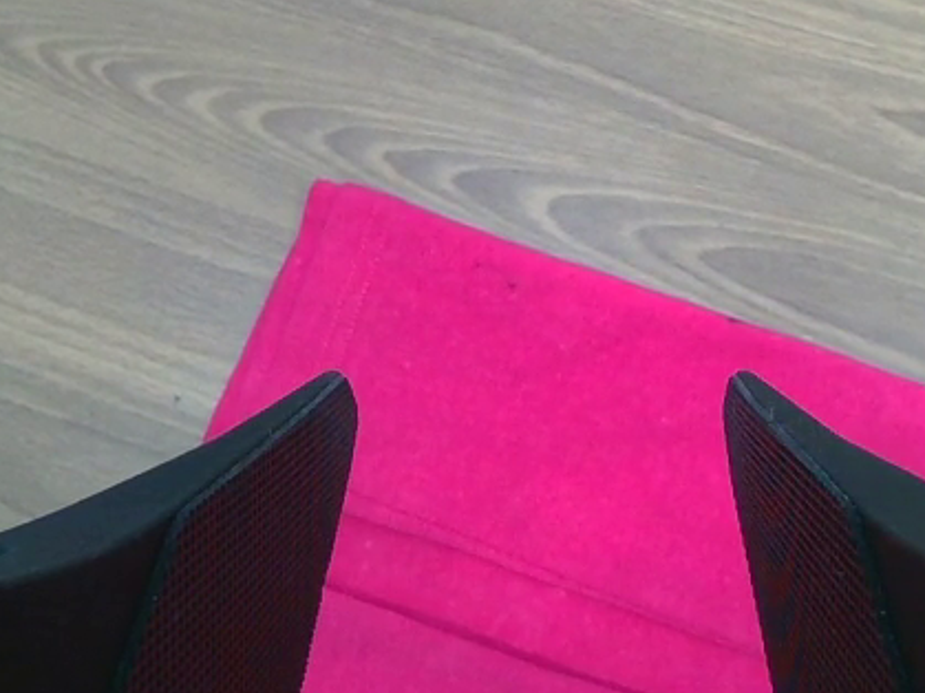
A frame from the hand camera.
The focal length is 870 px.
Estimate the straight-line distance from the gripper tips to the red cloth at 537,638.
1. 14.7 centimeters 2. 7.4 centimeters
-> 1.
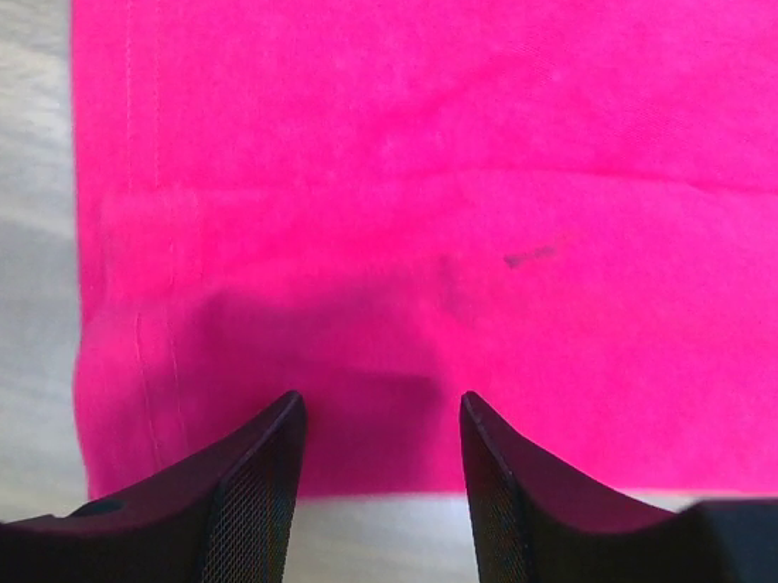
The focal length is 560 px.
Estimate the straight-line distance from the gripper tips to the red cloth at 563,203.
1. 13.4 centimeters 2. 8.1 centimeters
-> 2.
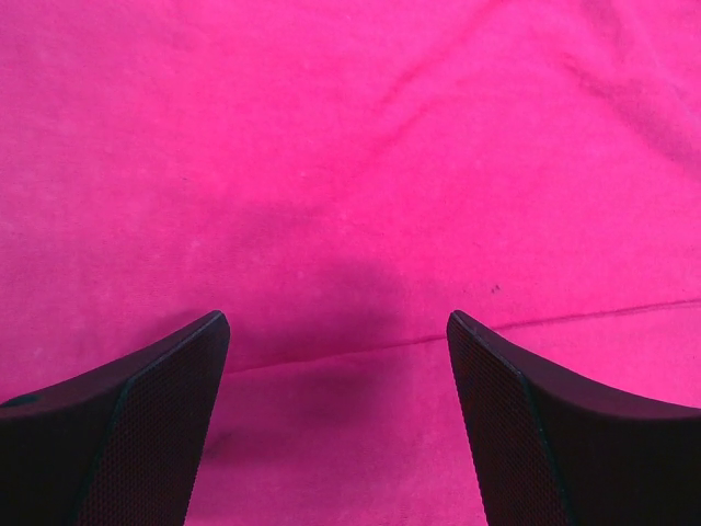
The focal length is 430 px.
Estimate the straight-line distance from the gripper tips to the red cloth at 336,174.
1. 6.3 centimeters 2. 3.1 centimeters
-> 1.
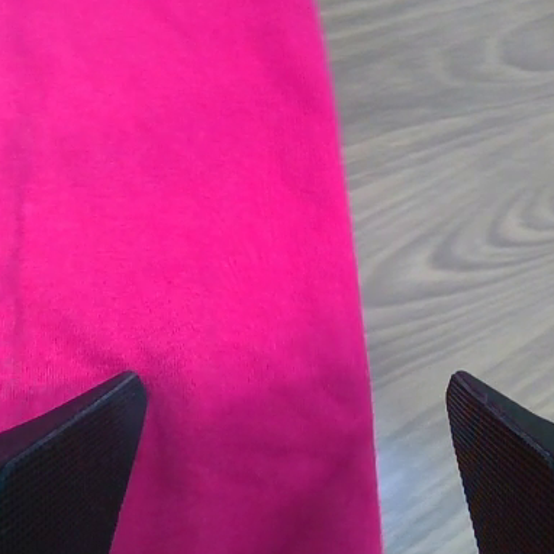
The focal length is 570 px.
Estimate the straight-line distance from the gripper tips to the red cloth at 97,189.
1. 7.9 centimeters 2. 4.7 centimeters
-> 1.
